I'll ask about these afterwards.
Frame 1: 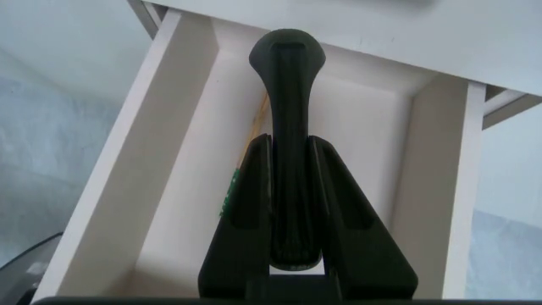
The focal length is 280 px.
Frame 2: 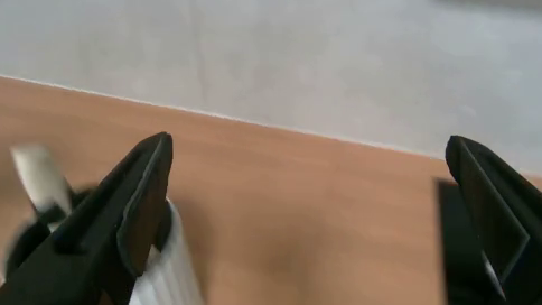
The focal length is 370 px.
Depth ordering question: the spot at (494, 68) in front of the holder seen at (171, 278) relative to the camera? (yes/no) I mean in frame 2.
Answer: no
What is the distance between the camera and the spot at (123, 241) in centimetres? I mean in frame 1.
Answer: 35.5 cm
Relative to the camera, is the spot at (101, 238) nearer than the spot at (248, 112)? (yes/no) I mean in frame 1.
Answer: yes
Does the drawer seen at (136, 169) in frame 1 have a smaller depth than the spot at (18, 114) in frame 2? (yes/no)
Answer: yes
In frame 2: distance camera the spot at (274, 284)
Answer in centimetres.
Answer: 48.3 cm
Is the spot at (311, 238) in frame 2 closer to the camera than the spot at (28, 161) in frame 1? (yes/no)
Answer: yes
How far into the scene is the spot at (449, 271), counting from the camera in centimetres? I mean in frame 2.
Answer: 49.7 cm
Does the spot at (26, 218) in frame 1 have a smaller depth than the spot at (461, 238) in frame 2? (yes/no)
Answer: no
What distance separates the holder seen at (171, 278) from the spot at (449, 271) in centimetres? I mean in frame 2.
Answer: 37.5 cm
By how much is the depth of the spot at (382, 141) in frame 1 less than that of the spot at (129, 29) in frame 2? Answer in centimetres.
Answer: 35.6 cm
